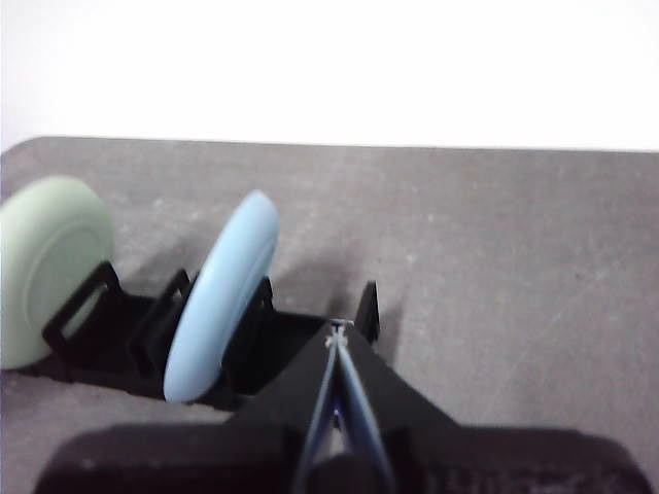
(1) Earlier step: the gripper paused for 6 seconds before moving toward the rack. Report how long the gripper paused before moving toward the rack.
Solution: The gripper paused for 6 seconds.
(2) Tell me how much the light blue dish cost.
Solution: I can't tell what it cost from the photo.
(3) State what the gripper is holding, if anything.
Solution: Nothing that can be seen.
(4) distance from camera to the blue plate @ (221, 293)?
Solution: about 331 mm
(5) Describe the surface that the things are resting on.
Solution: A plain, dull grey surface.
